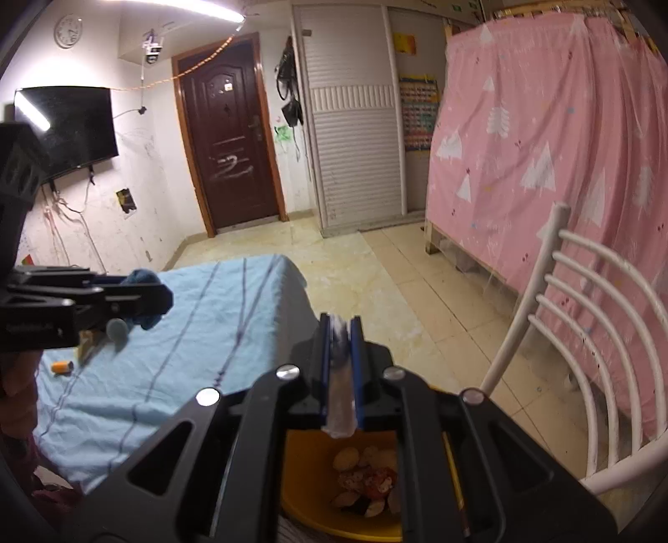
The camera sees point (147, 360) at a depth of 219 millimeters.
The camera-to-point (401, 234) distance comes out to 2079 millimeters.
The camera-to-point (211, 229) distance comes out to 2482 millimeters.
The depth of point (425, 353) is 1062 millimeters.
